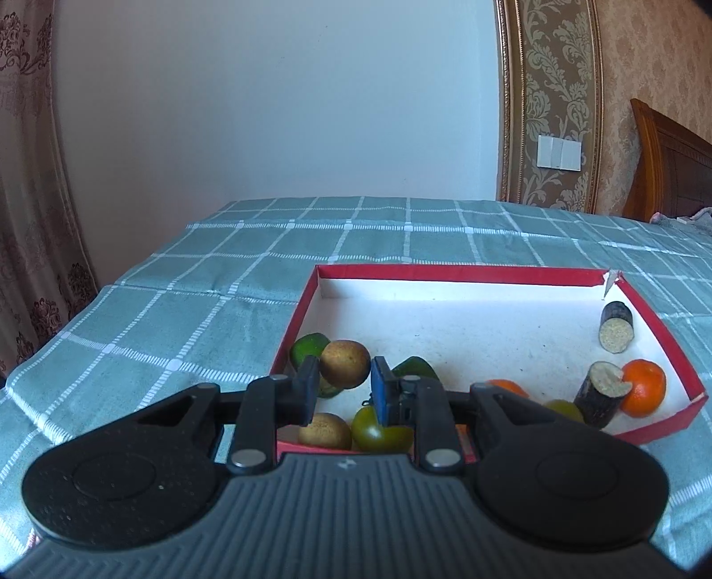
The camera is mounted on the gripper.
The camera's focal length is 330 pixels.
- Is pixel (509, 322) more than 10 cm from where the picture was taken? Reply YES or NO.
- YES
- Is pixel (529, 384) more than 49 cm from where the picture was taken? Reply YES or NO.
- NO
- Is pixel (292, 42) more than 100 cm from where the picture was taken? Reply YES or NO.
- NO
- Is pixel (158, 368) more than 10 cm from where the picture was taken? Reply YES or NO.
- YES
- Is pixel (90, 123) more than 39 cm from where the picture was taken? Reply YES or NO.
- YES
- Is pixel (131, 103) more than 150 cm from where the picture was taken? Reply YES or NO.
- NO
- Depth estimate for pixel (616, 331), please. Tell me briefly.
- Pixel (616, 331) sits 21.1 cm from the camera.
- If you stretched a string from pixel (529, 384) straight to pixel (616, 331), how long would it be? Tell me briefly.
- The distance of pixel (529, 384) from pixel (616, 331) is about 10.2 cm.
